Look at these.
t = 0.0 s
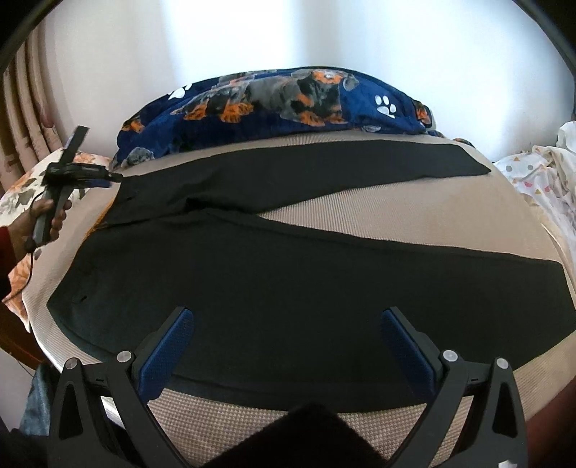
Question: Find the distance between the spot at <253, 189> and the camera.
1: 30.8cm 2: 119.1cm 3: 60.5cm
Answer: 1

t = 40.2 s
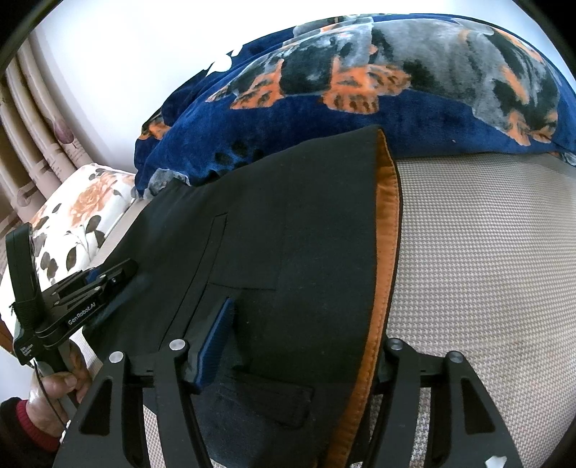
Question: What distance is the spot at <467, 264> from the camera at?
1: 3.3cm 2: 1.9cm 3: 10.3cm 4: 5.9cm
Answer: 3

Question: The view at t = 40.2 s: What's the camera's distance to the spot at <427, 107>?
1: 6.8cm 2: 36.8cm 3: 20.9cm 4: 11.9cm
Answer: 4

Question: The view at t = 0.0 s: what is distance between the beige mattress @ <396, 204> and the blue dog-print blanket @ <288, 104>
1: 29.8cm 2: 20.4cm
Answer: 1

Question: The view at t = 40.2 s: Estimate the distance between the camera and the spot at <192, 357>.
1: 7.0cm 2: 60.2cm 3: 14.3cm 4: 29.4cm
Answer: 1

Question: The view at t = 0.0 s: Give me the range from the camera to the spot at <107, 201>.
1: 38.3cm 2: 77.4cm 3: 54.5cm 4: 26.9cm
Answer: 1

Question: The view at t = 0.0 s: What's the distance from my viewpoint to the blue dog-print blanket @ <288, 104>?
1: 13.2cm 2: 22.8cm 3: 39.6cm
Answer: 3

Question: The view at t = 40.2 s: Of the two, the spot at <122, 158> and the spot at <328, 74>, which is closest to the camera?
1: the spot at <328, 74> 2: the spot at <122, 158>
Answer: 1

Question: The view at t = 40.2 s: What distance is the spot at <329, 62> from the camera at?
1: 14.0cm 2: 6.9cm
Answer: 1

